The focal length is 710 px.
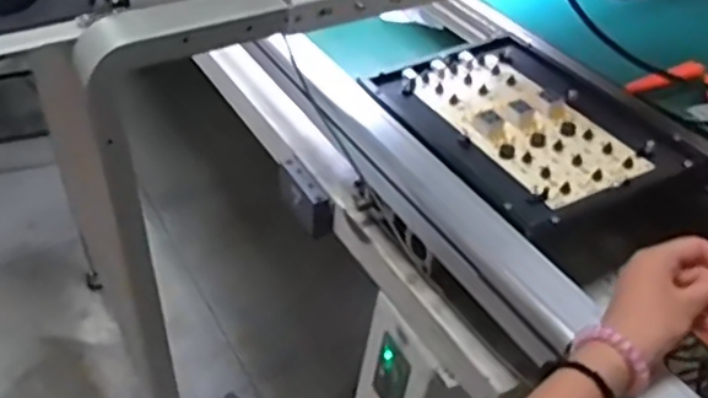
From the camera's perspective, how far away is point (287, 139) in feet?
3.166

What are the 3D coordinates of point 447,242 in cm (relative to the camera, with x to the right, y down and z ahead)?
(8.7, 4.2, 68.1)

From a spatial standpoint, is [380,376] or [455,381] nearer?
[455,381]

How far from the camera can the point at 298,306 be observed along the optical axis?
1.751m

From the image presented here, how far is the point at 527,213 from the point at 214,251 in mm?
1206

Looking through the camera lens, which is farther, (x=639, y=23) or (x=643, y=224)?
(x=639, y=23)

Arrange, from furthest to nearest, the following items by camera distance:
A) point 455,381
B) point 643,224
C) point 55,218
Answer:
point 55,218
point 643,224
point 455,381

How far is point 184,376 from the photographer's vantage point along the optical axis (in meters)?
1.411

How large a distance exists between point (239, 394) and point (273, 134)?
2.152 ft

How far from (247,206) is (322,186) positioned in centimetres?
106.8

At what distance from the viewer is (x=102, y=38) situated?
2.211 feet

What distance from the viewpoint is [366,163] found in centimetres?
77.2

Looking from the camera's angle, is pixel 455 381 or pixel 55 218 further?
pixel 55 218

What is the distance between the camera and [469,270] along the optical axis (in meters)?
0.659

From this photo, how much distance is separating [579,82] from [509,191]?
224mm

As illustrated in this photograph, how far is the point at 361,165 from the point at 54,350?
3.475 ft

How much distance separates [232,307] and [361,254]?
896mm

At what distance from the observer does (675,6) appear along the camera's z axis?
1.023m

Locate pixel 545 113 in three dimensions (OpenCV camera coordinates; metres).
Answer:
(0.209, -0.093, 0.808)

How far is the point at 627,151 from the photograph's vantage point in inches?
29.88

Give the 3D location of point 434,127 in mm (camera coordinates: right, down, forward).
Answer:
(87, -78, 796)

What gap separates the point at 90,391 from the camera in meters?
1.413

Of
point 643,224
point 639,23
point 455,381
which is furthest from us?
point 639,23
